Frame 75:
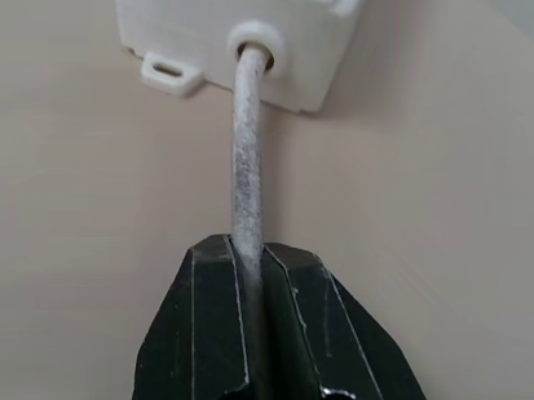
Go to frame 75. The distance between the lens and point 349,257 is 12.8 cm.
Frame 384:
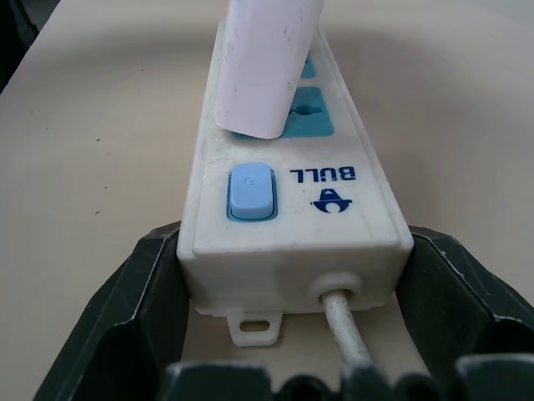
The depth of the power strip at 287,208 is 8.0 cm.
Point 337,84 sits 11.9 cm from the camera.
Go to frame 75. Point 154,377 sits 6.1 cm from the camera.
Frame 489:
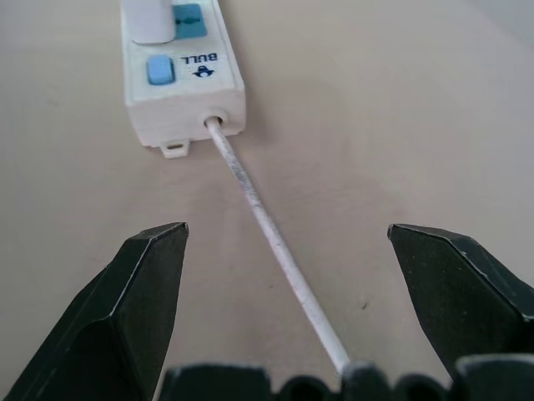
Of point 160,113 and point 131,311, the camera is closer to point 131,311.
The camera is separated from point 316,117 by 20.4 cm.
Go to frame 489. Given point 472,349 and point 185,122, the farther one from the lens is point 185,122.
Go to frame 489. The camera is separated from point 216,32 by 18.9 cm.
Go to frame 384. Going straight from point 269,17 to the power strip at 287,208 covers 4.4 cm.
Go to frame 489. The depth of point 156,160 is 18.6 cm.
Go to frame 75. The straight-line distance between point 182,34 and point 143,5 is 1.2 cm.
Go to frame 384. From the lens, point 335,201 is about 8.0 cm away.
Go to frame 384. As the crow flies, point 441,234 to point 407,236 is 1.0 cm.
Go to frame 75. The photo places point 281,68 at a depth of 13.2 cm.
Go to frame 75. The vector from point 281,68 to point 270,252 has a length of 6.3 cm.
